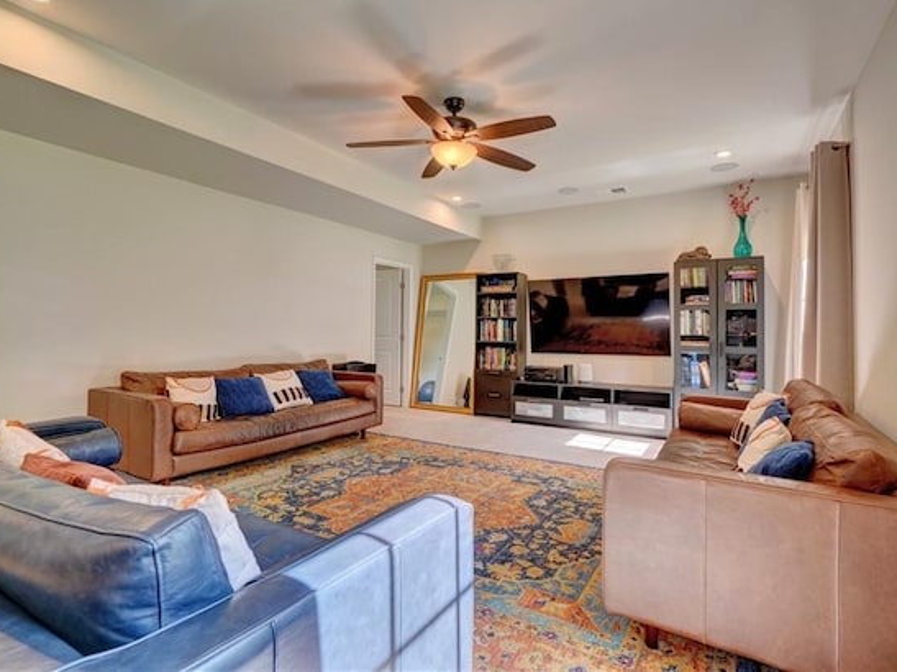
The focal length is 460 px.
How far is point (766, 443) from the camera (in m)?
2.06
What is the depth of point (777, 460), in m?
1.56
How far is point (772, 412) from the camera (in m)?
2.46
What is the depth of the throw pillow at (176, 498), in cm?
101.9
